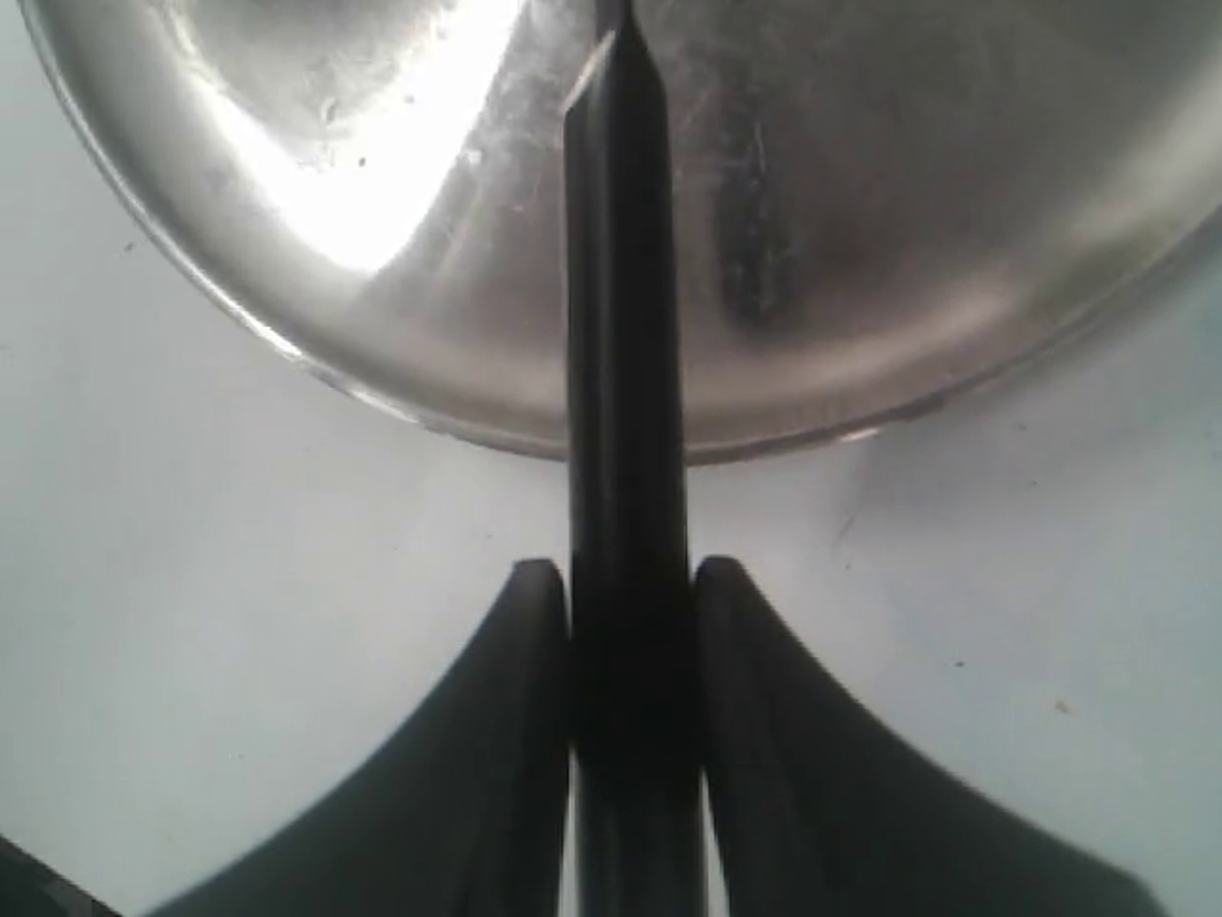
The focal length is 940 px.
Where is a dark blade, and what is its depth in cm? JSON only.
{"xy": [621, 287], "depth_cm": 11.2}
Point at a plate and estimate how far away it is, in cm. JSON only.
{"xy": [289, 344], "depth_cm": 19.3}
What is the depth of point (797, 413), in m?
0.176
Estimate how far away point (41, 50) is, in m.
0.204
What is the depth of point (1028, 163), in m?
0.167
